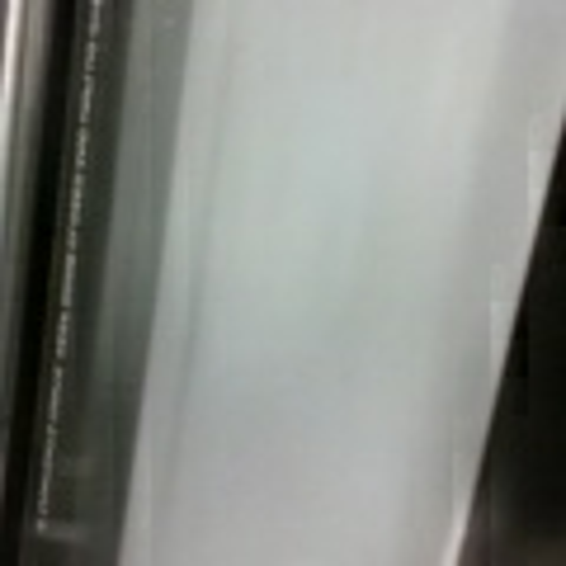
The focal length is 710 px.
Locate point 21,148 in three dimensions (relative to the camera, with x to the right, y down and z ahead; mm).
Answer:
(-74, -41, 189)

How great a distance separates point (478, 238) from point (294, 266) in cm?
4.8

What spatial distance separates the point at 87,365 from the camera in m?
0.206

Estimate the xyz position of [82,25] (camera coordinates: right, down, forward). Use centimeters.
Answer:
(-5.8, -7.2, 18.8)

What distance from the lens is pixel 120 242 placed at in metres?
0.199

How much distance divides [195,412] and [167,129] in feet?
0.255

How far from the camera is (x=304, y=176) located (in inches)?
7.01

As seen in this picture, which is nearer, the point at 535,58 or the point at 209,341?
the point at 535,58

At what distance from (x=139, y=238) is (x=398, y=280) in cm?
7.5

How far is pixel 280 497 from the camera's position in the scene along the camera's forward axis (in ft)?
0.622

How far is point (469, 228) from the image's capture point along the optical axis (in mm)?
158

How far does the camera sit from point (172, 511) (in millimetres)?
207

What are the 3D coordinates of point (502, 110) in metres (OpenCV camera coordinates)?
(0.042, -0.041, 0.153)

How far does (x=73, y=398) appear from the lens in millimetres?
209

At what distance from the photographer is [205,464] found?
0.200 m

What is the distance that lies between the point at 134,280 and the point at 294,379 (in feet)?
0.178

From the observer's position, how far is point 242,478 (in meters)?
0.195

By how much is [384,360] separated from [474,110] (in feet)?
0.199

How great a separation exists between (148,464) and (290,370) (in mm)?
56

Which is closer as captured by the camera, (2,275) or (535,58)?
(535,58)
